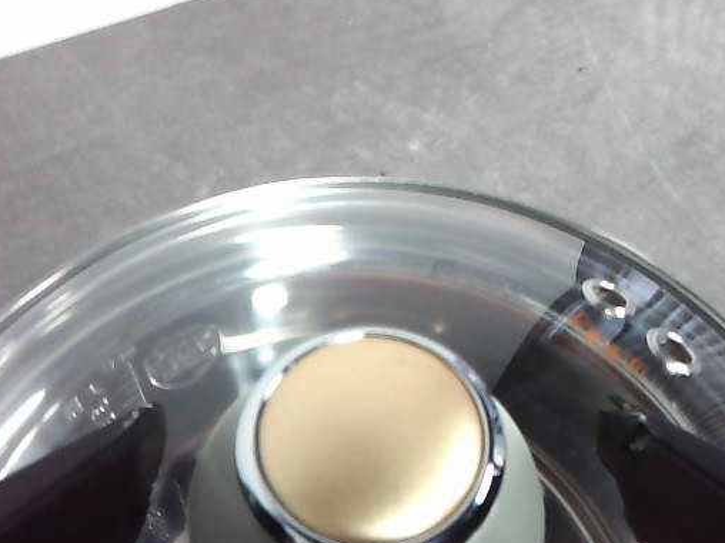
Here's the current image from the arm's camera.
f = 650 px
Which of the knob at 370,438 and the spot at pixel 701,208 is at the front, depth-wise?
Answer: The knob at 370,438
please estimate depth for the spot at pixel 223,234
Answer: 22.2 centimeters
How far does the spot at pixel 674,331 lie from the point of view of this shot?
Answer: 19.6 centimeters
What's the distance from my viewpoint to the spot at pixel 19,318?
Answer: 19.2 centimeters
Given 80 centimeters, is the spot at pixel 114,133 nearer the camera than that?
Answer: Yes
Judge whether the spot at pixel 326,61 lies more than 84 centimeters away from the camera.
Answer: No
